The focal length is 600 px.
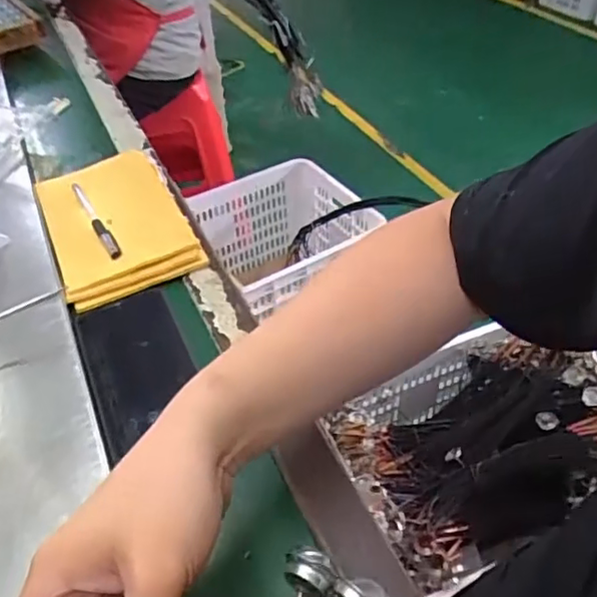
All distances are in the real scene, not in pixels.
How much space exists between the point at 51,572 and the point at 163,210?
42.5cm

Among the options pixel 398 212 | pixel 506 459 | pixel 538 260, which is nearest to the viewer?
pixel 538 260

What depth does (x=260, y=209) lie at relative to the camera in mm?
1706

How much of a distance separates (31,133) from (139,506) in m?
0.668

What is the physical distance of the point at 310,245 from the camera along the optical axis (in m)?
1.612

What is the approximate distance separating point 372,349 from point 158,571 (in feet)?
0.578

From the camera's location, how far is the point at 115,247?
0.571 m

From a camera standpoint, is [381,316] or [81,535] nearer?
[81,535]

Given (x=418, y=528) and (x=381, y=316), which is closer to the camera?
(x=381, y=316)

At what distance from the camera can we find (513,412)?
97.8 cm

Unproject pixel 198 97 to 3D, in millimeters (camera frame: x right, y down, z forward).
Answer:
(-282, -568, 1699)

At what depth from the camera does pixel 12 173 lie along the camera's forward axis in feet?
2.326

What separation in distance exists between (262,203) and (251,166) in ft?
3.804

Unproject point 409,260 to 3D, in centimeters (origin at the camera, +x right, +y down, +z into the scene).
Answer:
(6.9, -2.3, 37.4)

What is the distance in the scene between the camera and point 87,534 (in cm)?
26.9

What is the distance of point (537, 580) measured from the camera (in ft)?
1.262

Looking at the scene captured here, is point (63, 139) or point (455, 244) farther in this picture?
point (63, 139)

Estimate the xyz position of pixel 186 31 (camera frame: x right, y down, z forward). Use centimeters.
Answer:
(-29.6, -70.8, 159.3)

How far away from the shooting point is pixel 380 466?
910mm

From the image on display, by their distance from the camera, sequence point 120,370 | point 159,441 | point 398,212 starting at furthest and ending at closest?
point 398,212 > point 120,370 > point 159,441

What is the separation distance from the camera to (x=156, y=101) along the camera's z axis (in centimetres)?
167.4

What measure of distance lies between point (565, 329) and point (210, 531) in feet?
0.759

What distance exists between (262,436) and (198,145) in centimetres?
149.7
